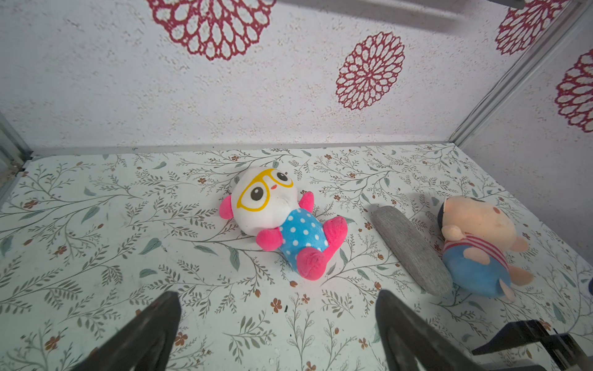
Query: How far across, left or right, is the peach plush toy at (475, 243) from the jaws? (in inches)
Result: right 12.8 inches
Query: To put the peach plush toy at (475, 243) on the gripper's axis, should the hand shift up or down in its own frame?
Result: down
